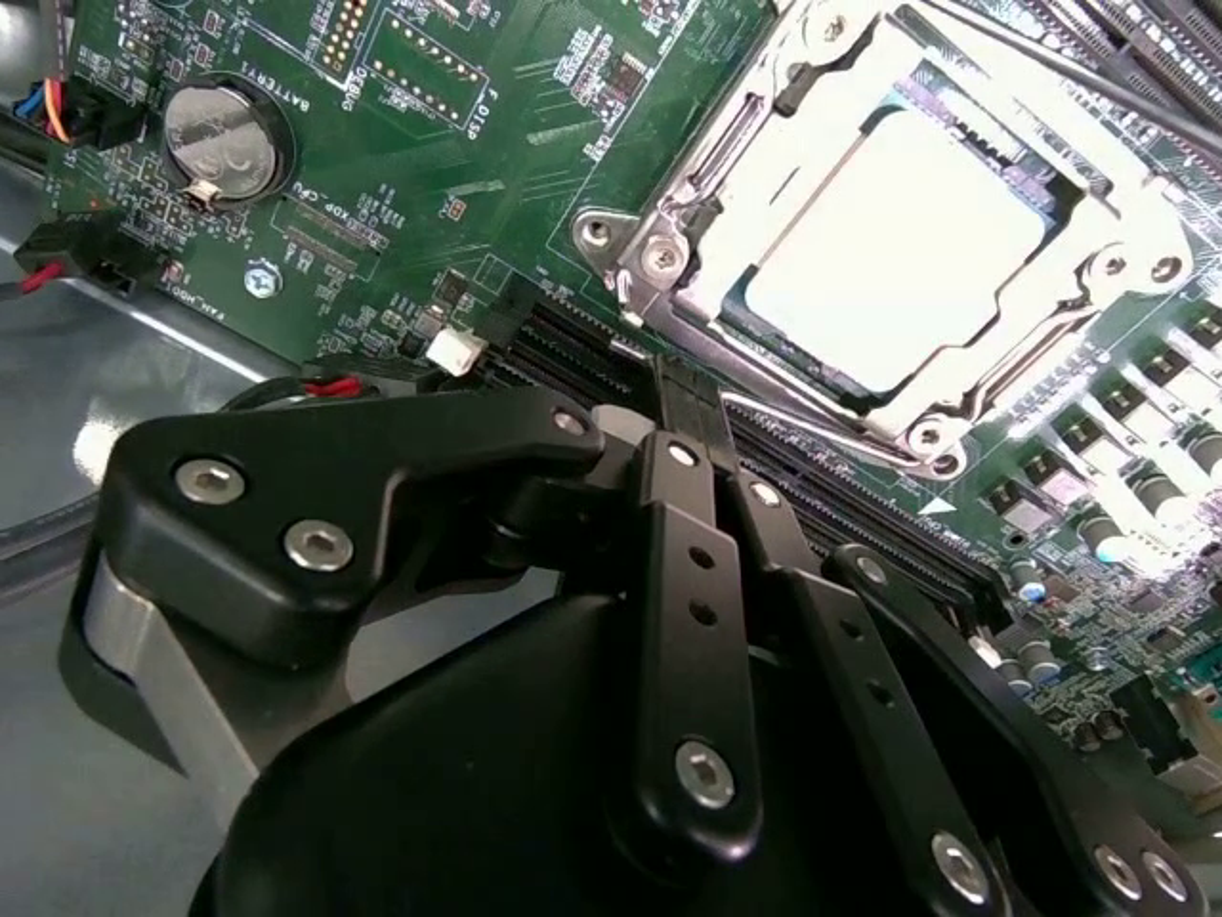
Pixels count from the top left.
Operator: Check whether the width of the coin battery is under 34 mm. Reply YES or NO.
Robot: YES
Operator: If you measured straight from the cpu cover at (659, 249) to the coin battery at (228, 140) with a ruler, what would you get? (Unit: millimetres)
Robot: 81 mm
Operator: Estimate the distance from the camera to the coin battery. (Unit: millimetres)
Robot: 136 mm
